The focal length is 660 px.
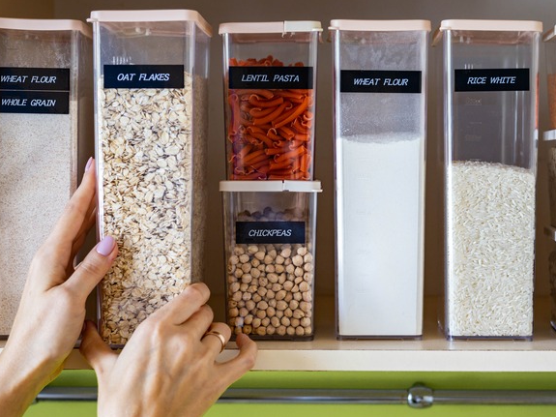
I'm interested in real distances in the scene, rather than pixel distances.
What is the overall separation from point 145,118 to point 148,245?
0.50 ft

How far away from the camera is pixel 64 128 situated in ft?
2.83

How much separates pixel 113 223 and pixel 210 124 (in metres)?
0.38

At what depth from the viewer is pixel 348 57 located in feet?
2.81

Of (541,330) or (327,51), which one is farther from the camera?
(327,51)

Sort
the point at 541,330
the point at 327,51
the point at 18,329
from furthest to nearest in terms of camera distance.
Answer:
the point at 327,51, the point at 541,330, the point at 18,329

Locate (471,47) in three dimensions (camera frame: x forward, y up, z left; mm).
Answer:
(855, 209, -252)

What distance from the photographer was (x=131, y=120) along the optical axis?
0.81 metres

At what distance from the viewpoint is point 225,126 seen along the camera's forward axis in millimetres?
877

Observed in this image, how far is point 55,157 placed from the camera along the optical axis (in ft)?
2.84

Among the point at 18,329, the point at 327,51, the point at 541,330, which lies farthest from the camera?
the point at 327,51

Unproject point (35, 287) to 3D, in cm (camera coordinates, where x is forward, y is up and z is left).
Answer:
(79, -9, 29)

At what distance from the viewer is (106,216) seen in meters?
0.82

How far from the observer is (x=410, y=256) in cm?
86

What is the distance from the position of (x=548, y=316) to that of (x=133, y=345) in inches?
24.4

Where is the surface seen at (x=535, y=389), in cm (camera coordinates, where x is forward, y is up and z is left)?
(121, -33, -47)

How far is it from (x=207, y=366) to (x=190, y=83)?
13.4 inches

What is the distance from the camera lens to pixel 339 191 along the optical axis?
86cm

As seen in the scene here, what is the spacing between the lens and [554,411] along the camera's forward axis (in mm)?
1222

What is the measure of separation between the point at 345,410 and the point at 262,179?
575mm

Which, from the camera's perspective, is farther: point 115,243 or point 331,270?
point 331,270

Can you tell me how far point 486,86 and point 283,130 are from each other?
0.87 feet

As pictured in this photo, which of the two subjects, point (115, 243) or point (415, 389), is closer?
point (115, 243)
